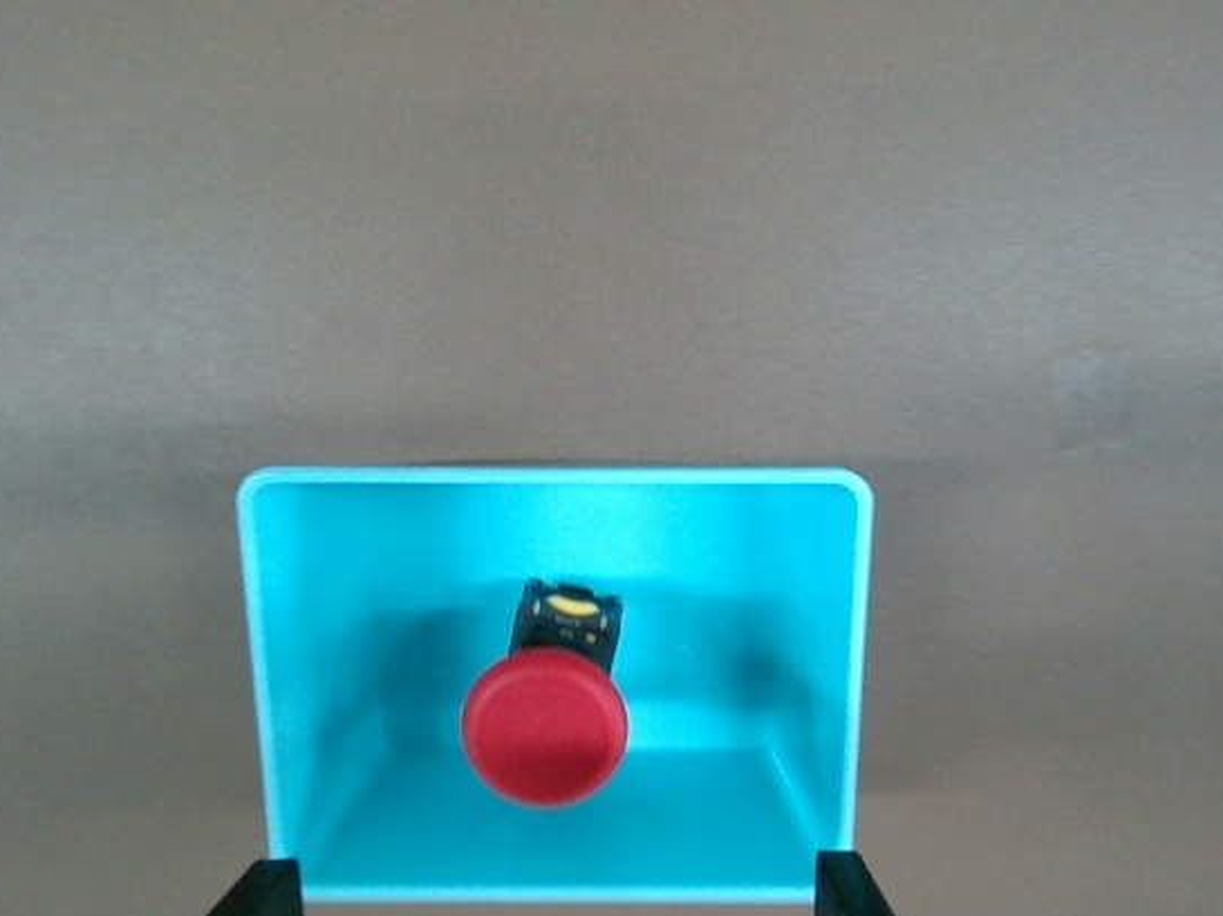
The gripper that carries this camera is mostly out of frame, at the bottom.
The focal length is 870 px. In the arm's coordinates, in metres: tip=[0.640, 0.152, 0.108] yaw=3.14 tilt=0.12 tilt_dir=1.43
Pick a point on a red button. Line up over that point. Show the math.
Red button: pixel (545, 717)
Going straight down, the gripper lands at: (576, 785)
Gap right in the picture ≈ -0.007 m
Gap up in the picture ≈ 0.016 m
Picture right, in the arm's axes = (cos(yaw), sin(yaw)) = (cos(3.14), sin(3.14)) = (-1.000, 0.002)
Picture up, in the arm's axes = (-sin(yaw), cos(yaw)) = (-0.002, -1.000)
Move = gap right * picture right + gap up * picture up = -0.007 * (-1.000, 0.002) + 0.016 * (-0.002, -1.000) = (0.007, -0.016) m
New position = tip + move = (0.640, 0.152) + (0.007, -0.016) = (0.647, 0.136) m
Distance to move = sqrt(0.007^2 + (-0.016)^2) = 0.017 m
Already lined up (within 0.02 m)? 0.017 < 0.02, so yes
